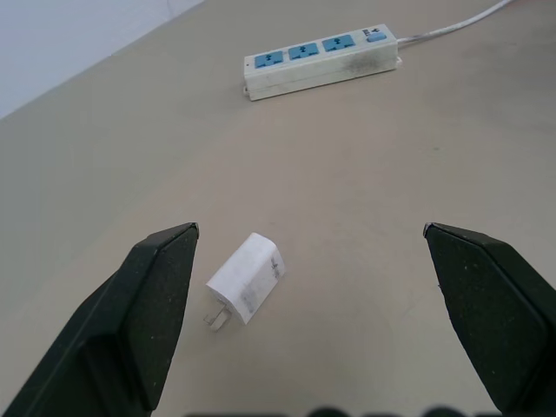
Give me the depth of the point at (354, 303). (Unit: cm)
21.5
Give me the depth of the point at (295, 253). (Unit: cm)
24.9
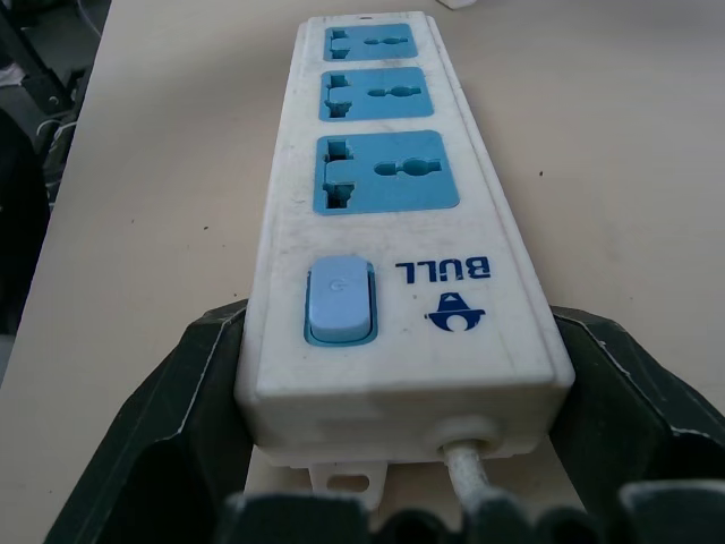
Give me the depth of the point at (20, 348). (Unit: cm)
13.1
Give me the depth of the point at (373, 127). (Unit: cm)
12.1
